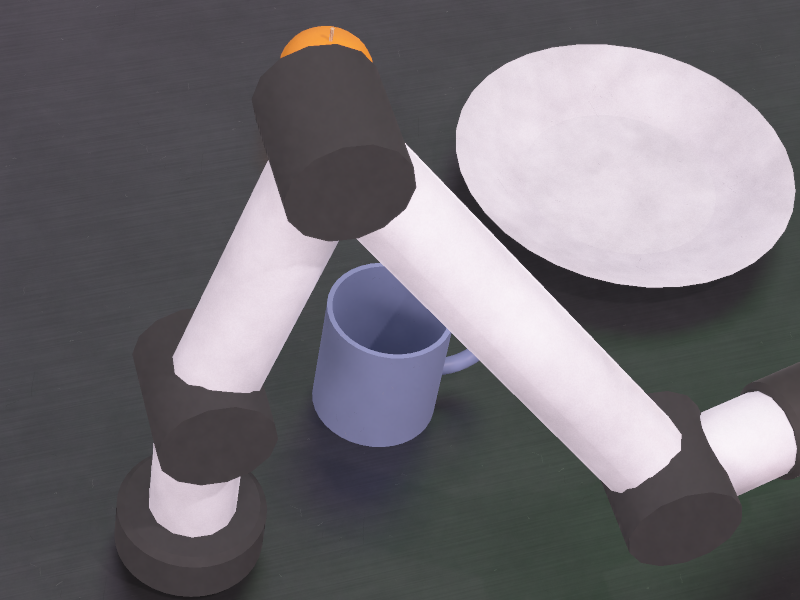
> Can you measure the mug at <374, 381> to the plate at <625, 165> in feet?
1.0
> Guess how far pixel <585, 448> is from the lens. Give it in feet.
3.8
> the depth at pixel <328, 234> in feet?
3.5
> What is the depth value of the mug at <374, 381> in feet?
4.2
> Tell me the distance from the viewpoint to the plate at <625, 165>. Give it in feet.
5.0
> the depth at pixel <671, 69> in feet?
5.1
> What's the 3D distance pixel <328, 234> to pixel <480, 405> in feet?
1.1
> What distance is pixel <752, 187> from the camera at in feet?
4.9
